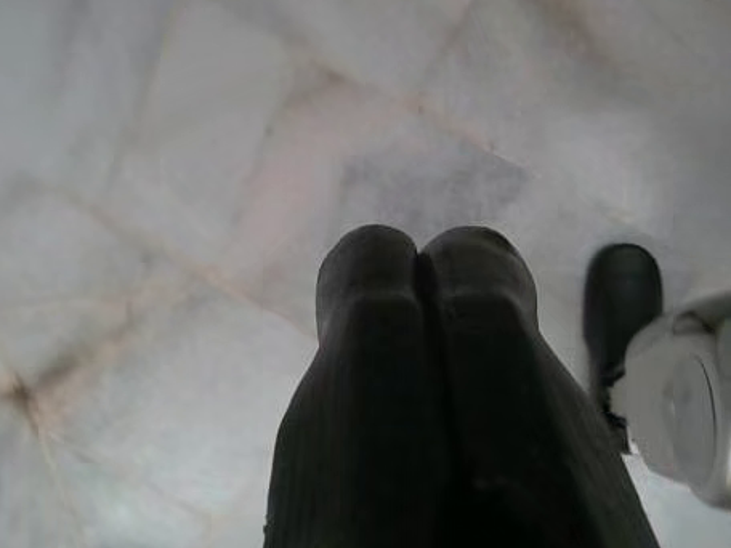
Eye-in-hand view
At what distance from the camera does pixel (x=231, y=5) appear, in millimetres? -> 626 mm
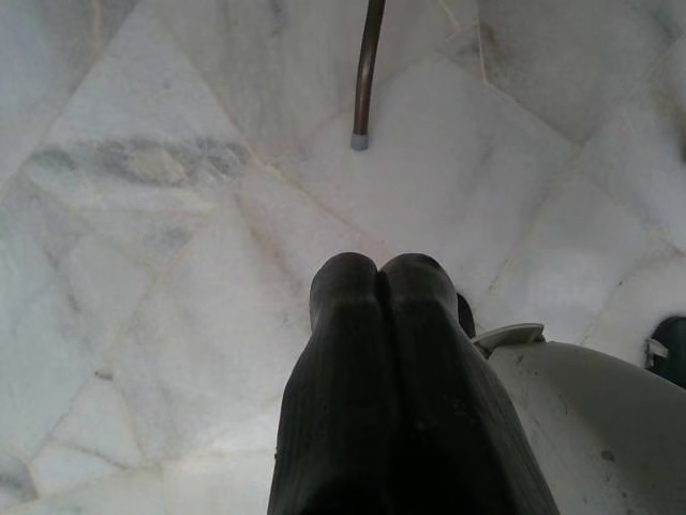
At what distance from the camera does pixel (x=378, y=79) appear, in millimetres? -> 620 mm
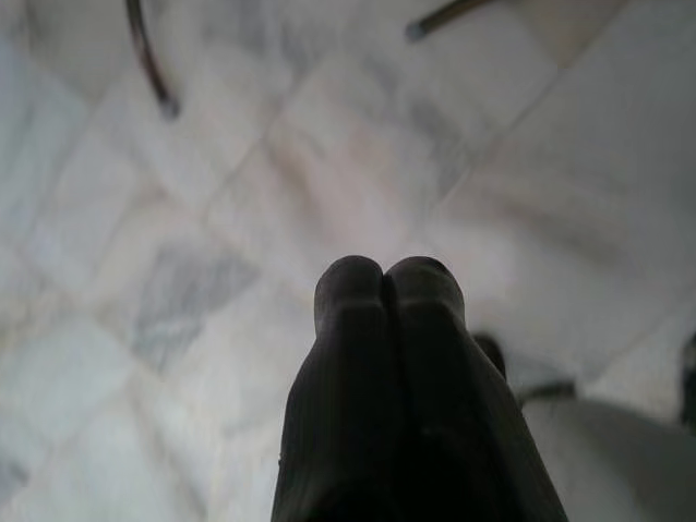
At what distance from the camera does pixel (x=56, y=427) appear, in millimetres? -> 749 mm
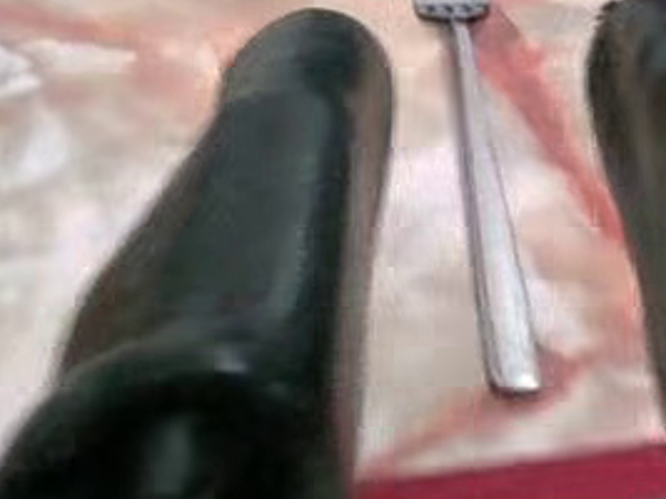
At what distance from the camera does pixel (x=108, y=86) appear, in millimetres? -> 272 mm
